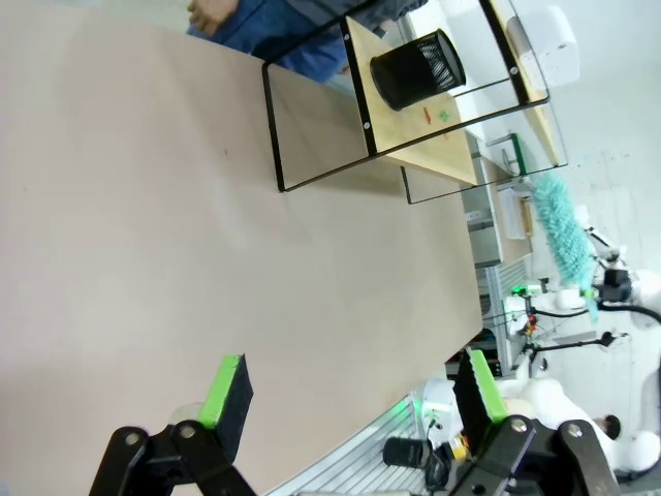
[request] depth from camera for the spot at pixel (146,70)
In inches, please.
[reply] Around 14.2 inches
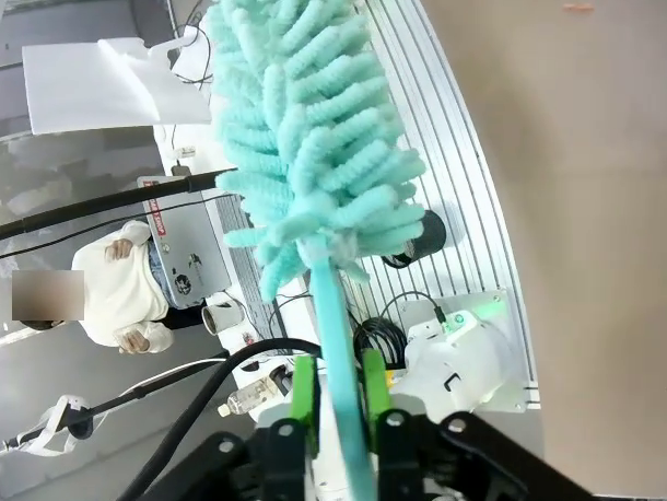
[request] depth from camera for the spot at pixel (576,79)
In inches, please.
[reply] Around 12.9 inches
